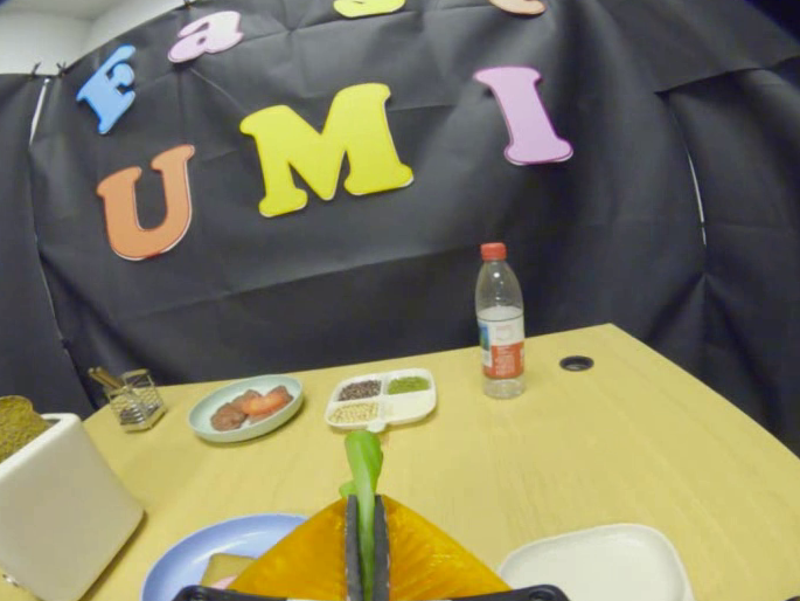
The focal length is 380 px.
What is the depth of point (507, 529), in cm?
27.3
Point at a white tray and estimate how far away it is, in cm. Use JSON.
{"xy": [403, 408], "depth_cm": 50.7}
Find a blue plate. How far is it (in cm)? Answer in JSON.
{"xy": [248, 534], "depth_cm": 29.1}
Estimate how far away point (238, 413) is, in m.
0.578
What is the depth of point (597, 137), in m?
0.651
